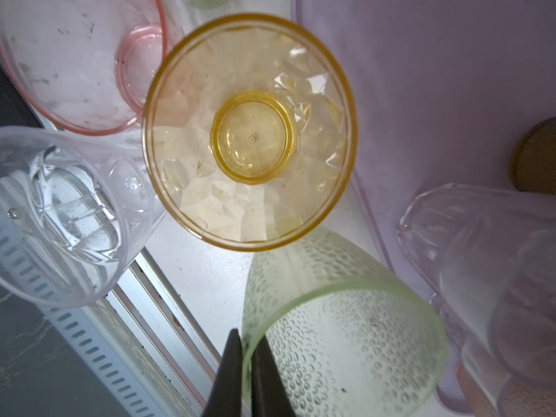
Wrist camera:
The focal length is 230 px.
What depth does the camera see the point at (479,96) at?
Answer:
0.179 m
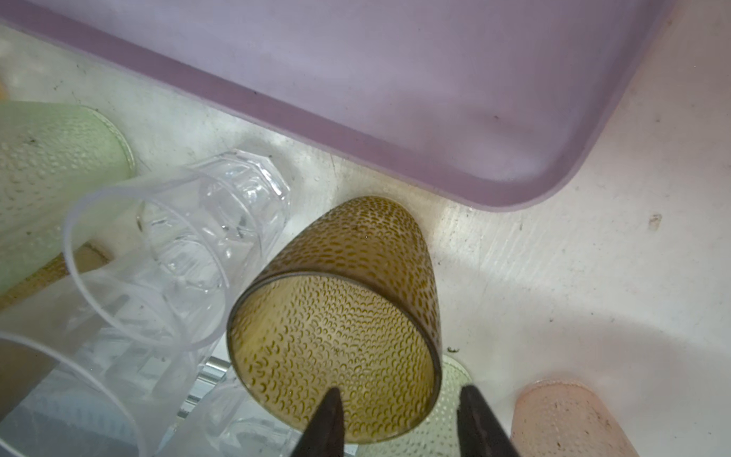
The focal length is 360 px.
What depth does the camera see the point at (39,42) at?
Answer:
0.186 m
